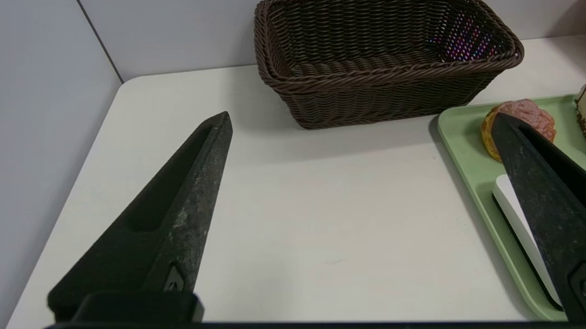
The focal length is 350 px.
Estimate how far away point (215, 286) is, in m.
0.30
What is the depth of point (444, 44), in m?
0.52
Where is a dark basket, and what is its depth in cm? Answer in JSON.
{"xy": [383, 53], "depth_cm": 53.7}
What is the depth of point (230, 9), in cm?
48.5
